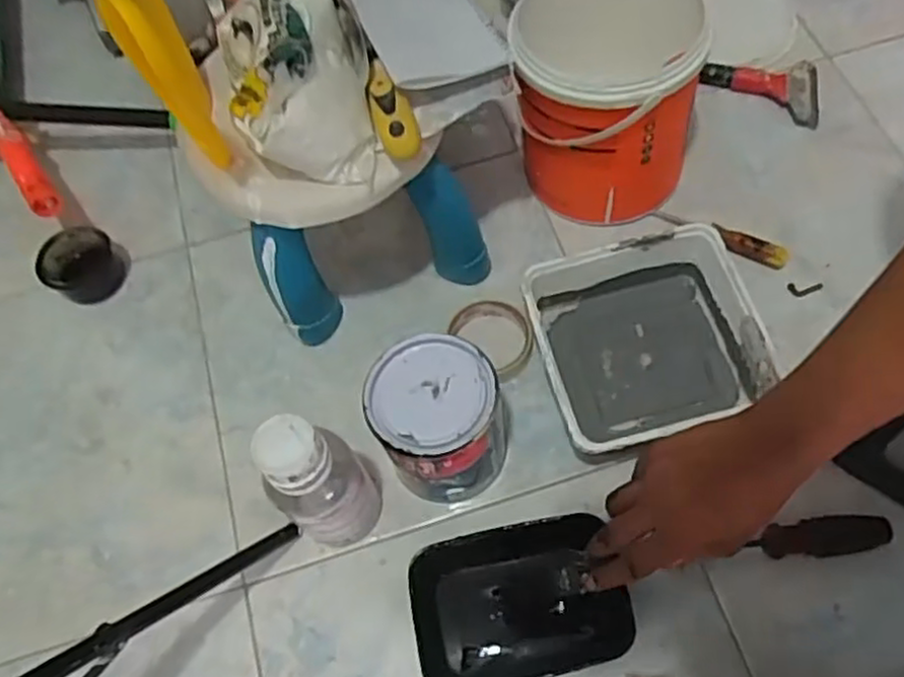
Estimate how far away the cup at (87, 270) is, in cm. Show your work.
Endpoints: (34, 265), (129, 265)
Real size ≈ 10.1 cm
Apparent size = 129 - 34 = 95 px
Focal length ≈ 750 px
Distance from the camera = focal length × real size / apparent size = 750 × 10.1 / 95 = 79.7 cm
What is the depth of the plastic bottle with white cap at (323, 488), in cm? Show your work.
Endpoints: (261, 423), (368, 534)
Real size ≈ 12.7 cm
Apparent size = √((368 - 261)² + (534 - 423)²) = 154 px
Distance from the camera = focal length × real size / apparent size = 750 × 12.7 / 154 = 61.9 cm
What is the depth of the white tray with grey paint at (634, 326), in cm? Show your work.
Endpoints: (546, 375), (758, 312)
Real size ≈ 21.0 cm
Apparent size = √((758 - 546)² + (375 - 312)²) = 221 px
Distance from the camera = focal length × real size / apparent size = 750 × 21.0 / 221 = 71.3 cm
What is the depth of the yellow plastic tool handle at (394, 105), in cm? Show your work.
Endpoints: (368, 48), (409, 159)
Real size ≈ 9.5 cm
Apparent size = √((409 - 368)² + (159 - 48)²) = 118 px
Distance from the camera = focal length × real size / apparent size = 750 × 9.5 / 118 = 60.4 cm
